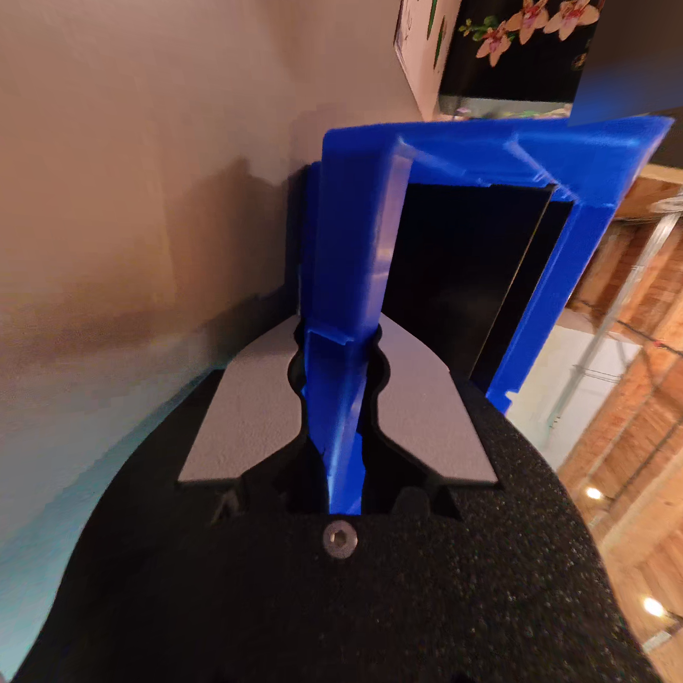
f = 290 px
> is point [580, 505] nearer to camera compared to point [258, 596]
True or false?
False.
> In terms of depth, which comes first from the camera: point [504, 335] or point [158, 454]?
point [158, 454]
> dist point [580, 505] to point [158, 454], in millimetres? Digits only.
5615
